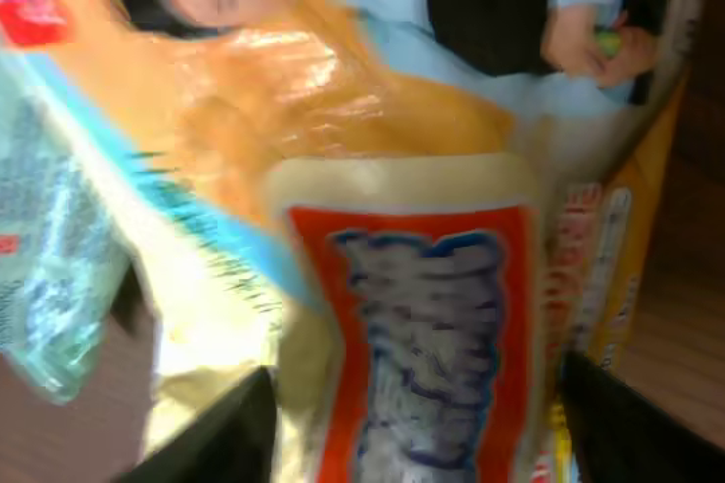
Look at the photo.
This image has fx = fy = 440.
1. lateral delta fingertips to the packet @ [332, 158]
In m, please. Tell me briefly.
That's 0.011 m left.
2. Work out how far the packet @ [332, 158] is from the camera's viewpoint. In m, please. Tell me briefly.
Around 0.068 m.
